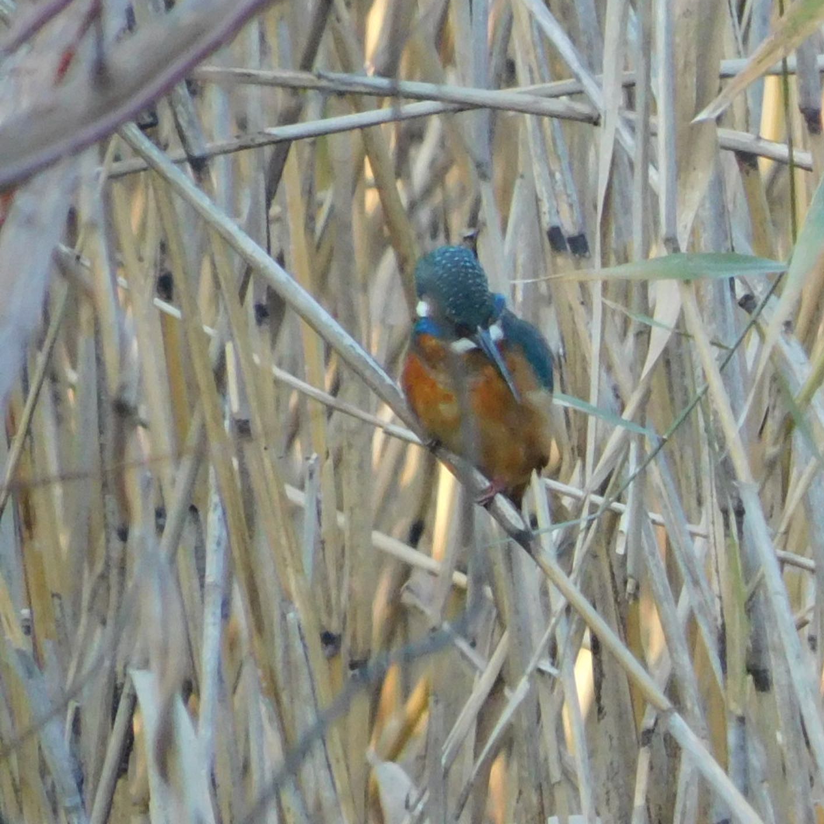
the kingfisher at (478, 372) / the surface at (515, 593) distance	13.3 centimetres
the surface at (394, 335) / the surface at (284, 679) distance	26.9 centimetres
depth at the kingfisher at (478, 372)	106.9 centimetres
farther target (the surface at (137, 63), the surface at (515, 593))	the surface at (515, 593)
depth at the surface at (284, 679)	98.7 centimetres
